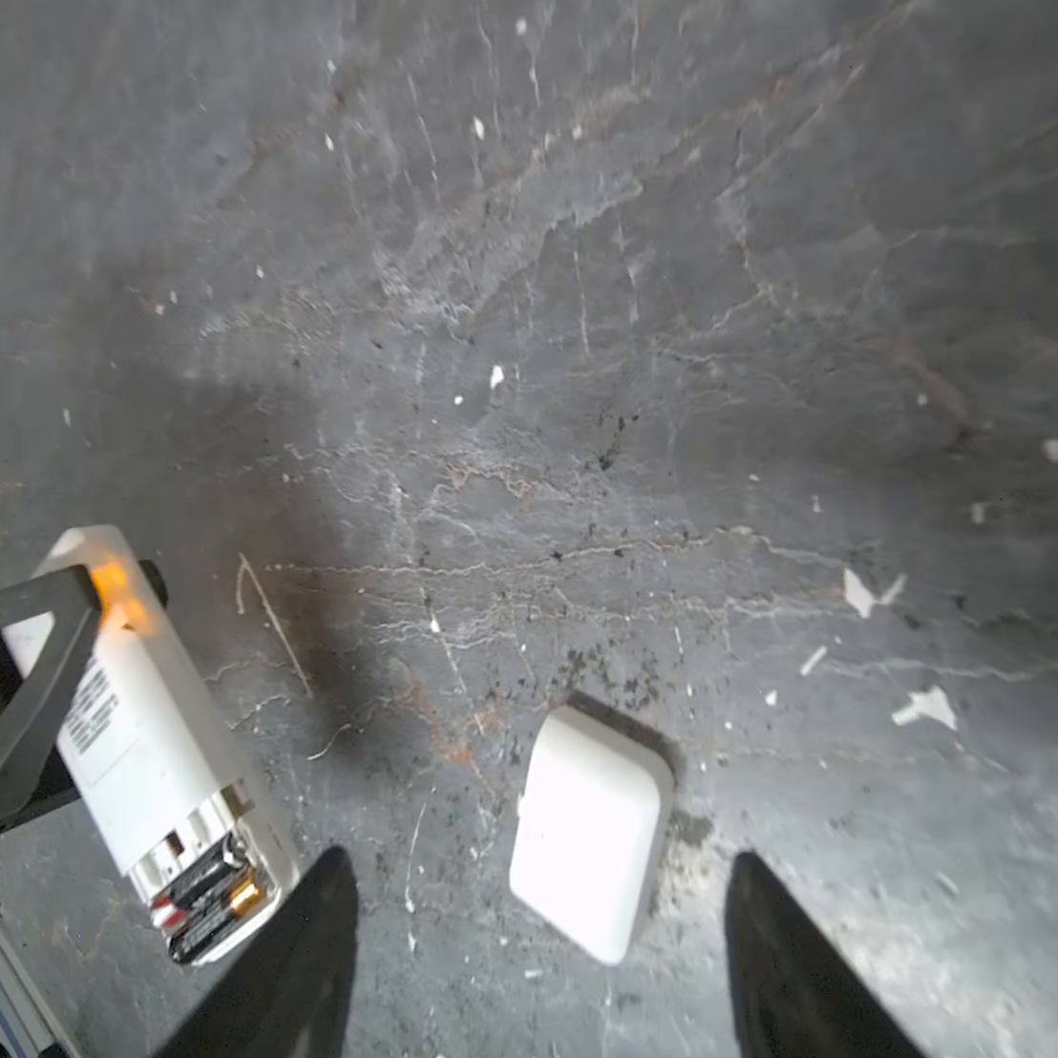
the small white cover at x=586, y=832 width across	4 centimeters.
